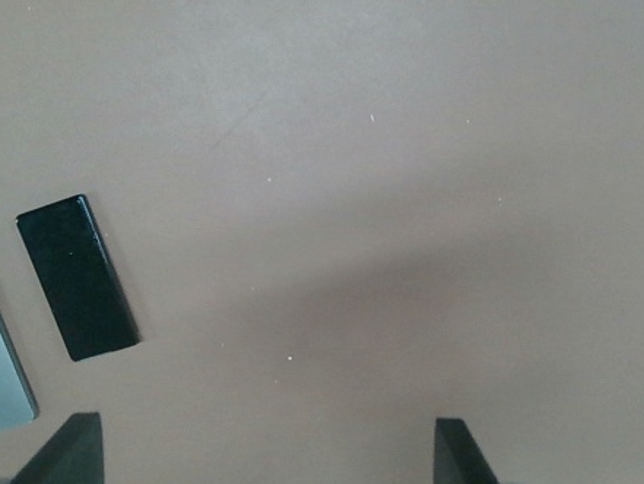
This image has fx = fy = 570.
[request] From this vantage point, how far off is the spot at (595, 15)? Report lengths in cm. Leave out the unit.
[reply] 51.2
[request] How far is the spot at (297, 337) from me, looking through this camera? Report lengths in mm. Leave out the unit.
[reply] 574
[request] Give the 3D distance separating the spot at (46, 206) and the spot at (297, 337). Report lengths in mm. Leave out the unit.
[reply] 278
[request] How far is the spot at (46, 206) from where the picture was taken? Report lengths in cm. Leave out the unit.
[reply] 54.3
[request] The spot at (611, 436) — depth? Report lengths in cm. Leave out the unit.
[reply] 59.7
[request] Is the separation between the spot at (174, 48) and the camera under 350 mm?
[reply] no
